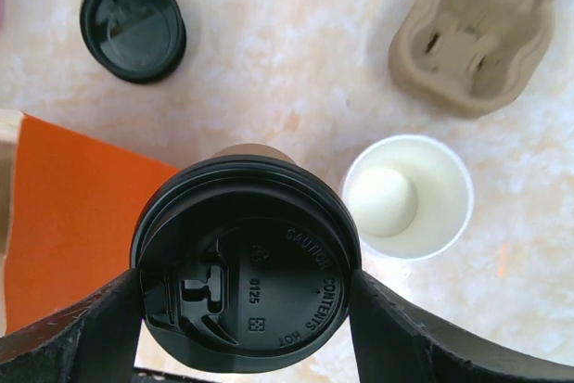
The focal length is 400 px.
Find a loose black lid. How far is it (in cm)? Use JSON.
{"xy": [133, 34], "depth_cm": 37.6}
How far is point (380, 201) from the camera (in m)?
0.36
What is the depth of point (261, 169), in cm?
13.2
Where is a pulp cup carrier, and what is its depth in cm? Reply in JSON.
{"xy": [472, 48], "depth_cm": 34.8}
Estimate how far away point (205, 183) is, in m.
0.13
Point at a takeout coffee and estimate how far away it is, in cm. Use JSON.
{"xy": [249, 238], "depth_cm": 13.2}
